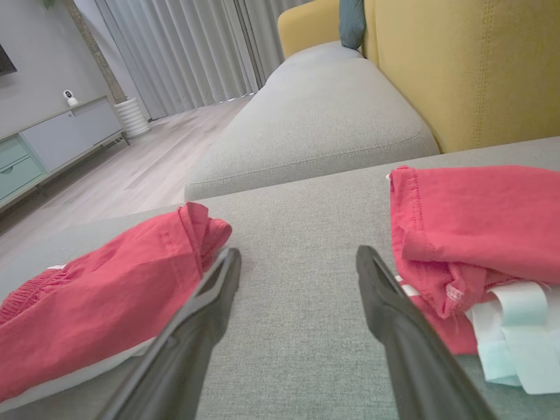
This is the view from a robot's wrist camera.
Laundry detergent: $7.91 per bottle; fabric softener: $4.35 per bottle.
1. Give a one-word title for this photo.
Laundry
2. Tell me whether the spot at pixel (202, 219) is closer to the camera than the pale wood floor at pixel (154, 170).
yes
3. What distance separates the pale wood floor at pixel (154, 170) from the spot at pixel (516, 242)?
2.18 m
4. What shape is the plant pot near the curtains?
It is roughly cylindrical, with ridges around its sides.
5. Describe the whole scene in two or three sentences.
Two dark gripper fingers reach over a grey upholstered surface with a bundle of pinkish-red fabric on each side. Behind them is a grey seat with a yellow backrest and a teal pillow. In the background are a low cabinet, a plant pot, grey curtains and a pale wood floor.
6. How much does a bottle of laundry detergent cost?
$7.91 per bottle
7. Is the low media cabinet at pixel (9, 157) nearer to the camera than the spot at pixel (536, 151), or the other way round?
the spot at pixel (536, 151)
